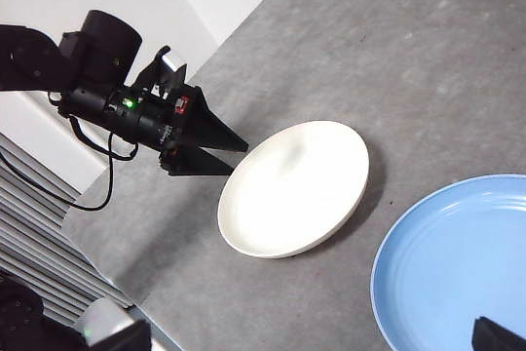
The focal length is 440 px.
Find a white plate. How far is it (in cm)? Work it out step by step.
Pixel: (295, 189)
Endpoints: (223, 238), (364, 144)
Size in pixels = √((364 − 223)² + (238 − 144)²) = 169 px
Actual size ≈ 19.5 cm
Depth = focal length × actual size ÷ size in pixels = 440 × 19.5 ÷ 169 = 50.8 cm
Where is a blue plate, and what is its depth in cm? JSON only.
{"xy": [499, 281], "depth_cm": 36.7}
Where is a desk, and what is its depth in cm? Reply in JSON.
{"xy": [460, 82], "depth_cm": 51.8}
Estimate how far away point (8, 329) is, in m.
0.451
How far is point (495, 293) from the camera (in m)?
0.364
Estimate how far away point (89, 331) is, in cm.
55.9
